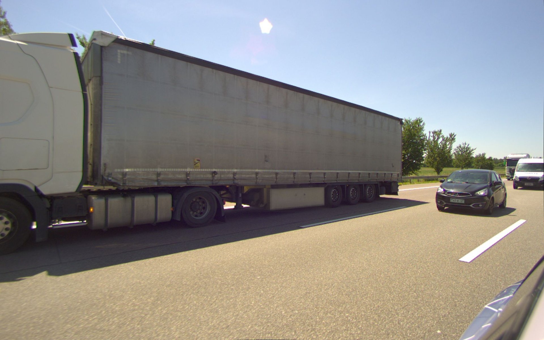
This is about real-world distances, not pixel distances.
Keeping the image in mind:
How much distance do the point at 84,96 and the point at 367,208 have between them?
8989mm

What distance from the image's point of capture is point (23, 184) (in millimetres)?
4935

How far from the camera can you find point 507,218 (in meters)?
8.28

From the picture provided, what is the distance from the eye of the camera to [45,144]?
5095 mm

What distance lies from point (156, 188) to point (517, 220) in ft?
33.9

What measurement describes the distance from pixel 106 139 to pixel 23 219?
6.24ft

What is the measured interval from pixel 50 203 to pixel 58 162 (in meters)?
0.73

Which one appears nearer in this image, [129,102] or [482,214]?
[129,102]

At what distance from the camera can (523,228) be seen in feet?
22.7

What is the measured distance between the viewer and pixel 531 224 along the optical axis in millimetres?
7384

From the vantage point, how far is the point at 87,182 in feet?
18.1

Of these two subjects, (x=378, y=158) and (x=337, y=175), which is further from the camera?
(x=378, y=158)

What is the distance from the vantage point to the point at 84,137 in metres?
5.48

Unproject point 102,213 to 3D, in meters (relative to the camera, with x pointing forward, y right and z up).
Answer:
(5.76, -3.39, -0.92)

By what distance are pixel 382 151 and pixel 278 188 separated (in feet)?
20.2

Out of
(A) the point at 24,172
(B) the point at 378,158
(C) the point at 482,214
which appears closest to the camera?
(A) the point at 24,172

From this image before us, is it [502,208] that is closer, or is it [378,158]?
[502,208]

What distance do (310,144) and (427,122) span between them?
123 feet

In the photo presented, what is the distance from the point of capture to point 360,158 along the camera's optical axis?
39.0 feet

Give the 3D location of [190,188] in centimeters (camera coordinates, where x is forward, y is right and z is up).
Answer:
(768, -212, -57)

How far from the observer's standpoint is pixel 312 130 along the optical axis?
32.1 feet

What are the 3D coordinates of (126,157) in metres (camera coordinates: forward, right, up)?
(5.99, -3.02, 0.20)

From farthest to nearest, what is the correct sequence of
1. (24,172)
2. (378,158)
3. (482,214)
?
(378,158) > (482,214) > (24,172)
